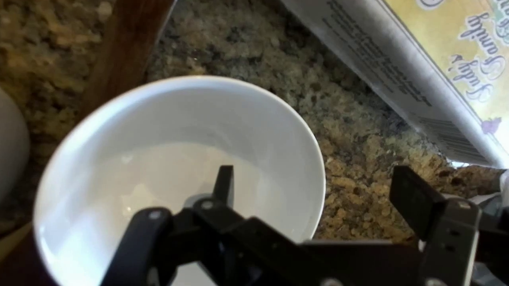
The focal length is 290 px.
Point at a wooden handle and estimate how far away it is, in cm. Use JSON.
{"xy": [138, 18], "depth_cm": 13.7}
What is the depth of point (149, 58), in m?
0.150
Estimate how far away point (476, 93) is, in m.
0.146
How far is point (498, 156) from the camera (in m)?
0.172
